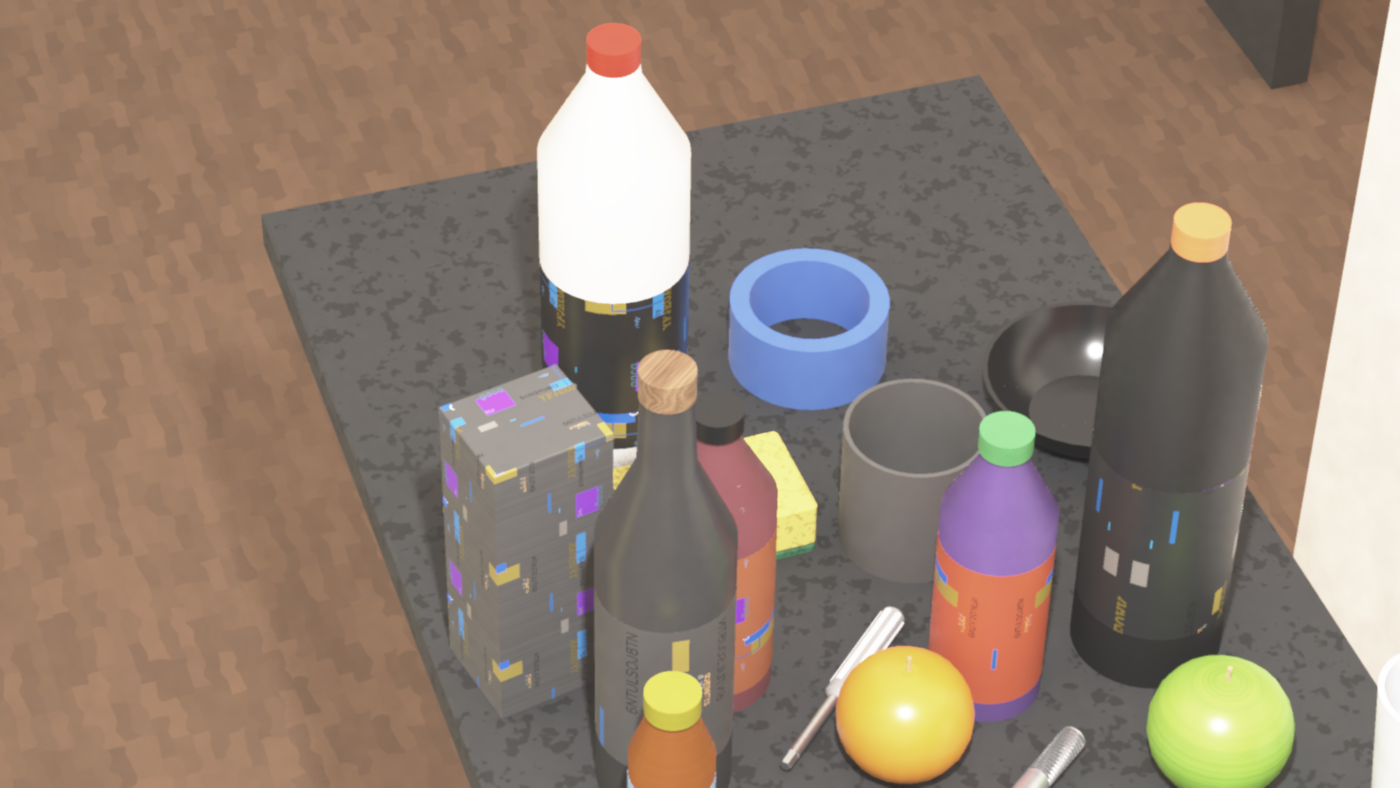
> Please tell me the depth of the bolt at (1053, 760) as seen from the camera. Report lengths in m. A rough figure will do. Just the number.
2.0
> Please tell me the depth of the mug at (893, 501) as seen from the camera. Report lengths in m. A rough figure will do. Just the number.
2.1
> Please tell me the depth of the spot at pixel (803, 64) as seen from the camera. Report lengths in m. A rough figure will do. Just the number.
4.0
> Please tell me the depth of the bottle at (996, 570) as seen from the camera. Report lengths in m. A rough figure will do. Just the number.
1.9
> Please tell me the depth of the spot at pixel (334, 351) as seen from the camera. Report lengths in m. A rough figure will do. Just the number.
2.3
